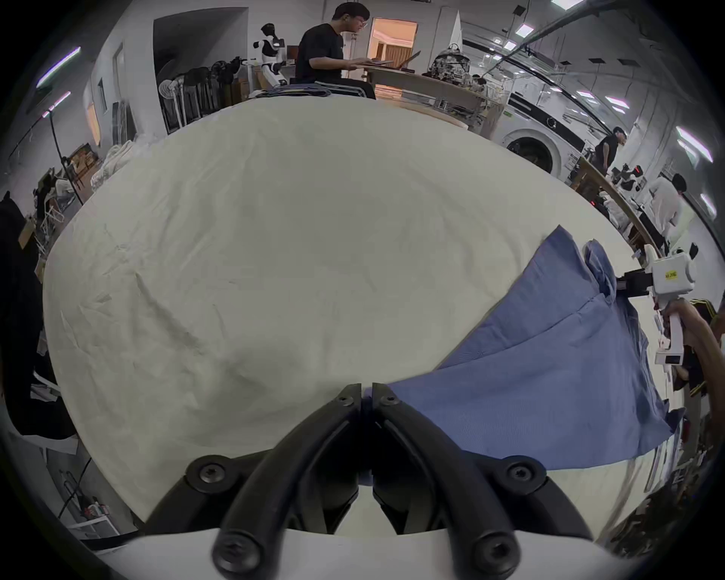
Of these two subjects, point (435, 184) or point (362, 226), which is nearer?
point (362, 226)

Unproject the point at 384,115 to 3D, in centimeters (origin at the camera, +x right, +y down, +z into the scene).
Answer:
(6.3, -50.6, 48.5)

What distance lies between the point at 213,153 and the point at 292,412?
406mm

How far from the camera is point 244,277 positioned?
0.161 meters

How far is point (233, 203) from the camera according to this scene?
0.202m

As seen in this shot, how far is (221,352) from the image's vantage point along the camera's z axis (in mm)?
128

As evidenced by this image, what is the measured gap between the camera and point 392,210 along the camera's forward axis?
227mm

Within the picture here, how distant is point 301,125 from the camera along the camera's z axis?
1.143 feet

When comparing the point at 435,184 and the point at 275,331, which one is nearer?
the point at 275,331

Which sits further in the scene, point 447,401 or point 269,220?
point 269,220

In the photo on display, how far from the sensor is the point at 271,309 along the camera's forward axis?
0.496 feet

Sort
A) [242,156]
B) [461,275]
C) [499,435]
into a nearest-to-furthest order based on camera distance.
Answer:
[499,435] → [461,275] → [242,156]

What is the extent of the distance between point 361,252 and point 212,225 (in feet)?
0.524

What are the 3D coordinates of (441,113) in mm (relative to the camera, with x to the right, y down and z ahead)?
(627, -1407, 1250)

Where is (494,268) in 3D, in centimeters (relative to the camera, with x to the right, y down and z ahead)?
(14.5, -2.4, 20.7)

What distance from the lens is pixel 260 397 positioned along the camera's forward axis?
0.120 meters

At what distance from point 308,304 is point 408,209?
0.157 m

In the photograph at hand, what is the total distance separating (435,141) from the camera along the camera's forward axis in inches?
15.90

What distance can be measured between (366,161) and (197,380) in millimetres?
328

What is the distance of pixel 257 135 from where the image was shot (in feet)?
1.001

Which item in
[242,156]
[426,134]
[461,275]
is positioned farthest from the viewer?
[426,134]

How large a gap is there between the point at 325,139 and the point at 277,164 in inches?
4.62

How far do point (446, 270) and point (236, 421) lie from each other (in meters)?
0.211
